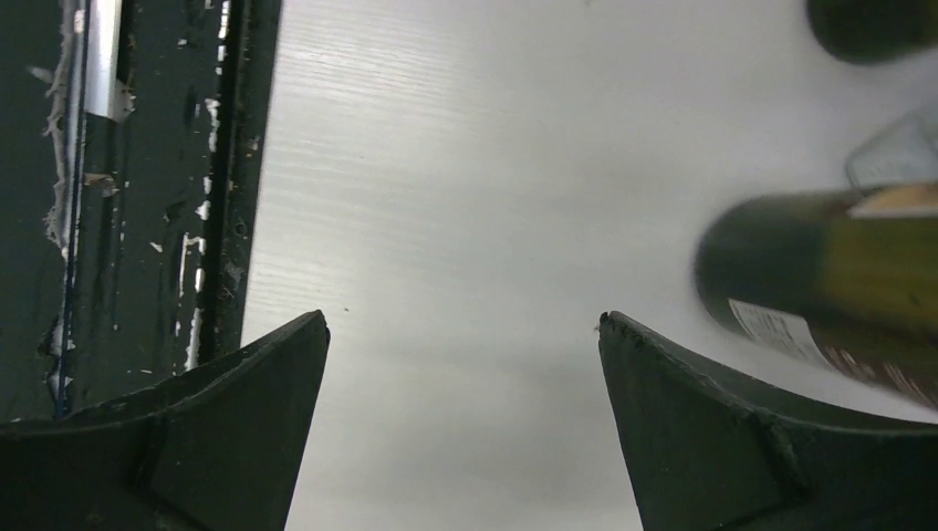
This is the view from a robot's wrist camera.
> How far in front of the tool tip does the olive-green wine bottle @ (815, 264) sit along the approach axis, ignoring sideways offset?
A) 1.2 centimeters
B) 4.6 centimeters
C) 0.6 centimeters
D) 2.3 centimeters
D) 2.3 centimeters
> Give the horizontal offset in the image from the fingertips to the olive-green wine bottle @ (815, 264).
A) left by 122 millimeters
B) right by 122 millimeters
B) right by 122 millimeters
